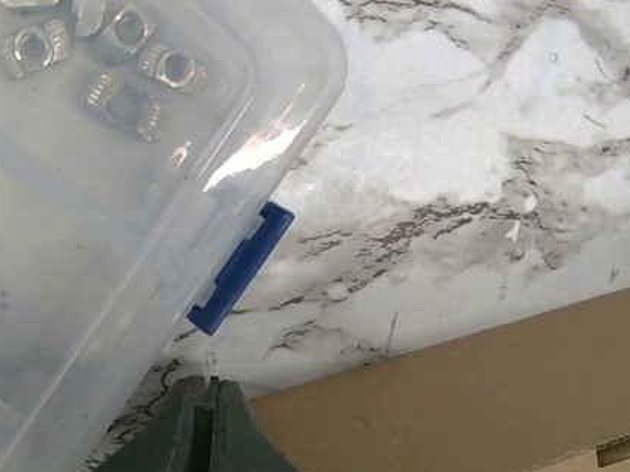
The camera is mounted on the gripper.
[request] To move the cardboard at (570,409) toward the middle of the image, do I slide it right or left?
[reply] Left.
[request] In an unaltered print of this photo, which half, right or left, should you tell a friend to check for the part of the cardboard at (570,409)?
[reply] Right.
